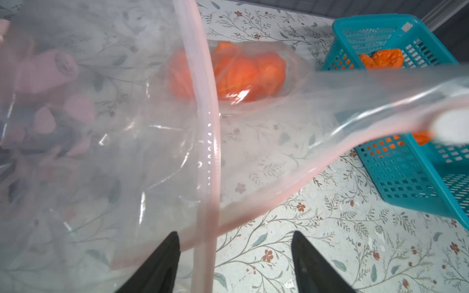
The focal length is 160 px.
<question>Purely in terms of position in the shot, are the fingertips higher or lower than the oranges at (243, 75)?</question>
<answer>lower</answer>
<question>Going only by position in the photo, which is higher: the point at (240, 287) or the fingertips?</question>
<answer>the fingertips</answer>
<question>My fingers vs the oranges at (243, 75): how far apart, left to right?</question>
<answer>right: 0.4 in</answer>
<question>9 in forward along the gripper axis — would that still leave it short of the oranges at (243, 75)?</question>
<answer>no</answer>
